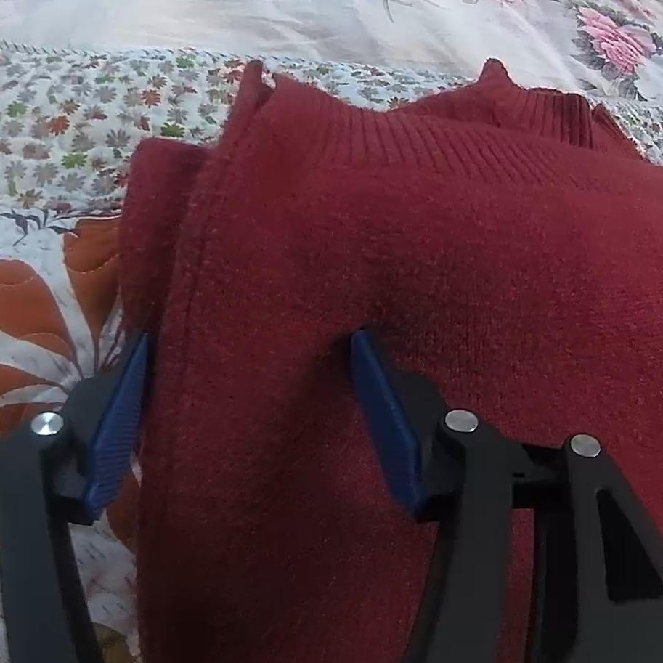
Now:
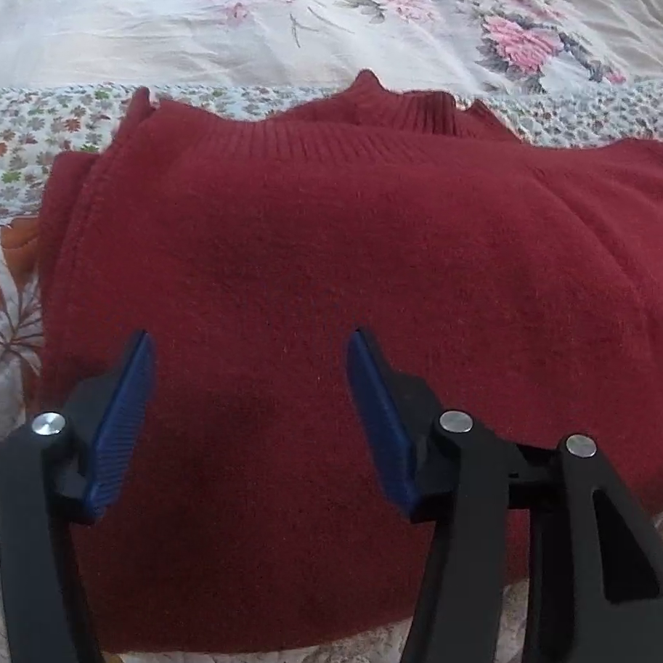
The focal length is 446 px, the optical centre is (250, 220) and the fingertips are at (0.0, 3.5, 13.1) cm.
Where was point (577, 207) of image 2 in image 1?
out of view
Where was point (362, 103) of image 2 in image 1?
[499, 100]
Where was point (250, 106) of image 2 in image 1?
[367, 90]
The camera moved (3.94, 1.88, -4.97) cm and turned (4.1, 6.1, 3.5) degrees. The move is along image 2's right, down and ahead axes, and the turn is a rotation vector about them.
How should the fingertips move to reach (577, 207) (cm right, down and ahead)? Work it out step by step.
Same point in image 1: out of view, so can't triangulate
Depth: about 19.8 cm
Right of the camera: about 18.1 cm
Down from the camera: about -0.7 cm
From the fingertips = (right, down, depth) - fingertips = (18.1, -0.7, 19.8) - (0.0, 3.5, 13.1) = (18.1, -4.2, 6.7) cm
Between the fingers? no
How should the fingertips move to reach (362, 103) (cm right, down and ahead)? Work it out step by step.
Same point in image 1: (499, 100)
Lens distortion: too large to triangulate
Depth: about 29.2 cm
Right of the camera: about 7.7 cm
Down from the camera: about -8.0 cm
From the fingertips = (right, down, depth) - fingertips = (7.7, -8.0, 29.2) - (0.0, 3.5, 13.1) = (7.7, -11.5, 16.1) cm
Between the fingers? no
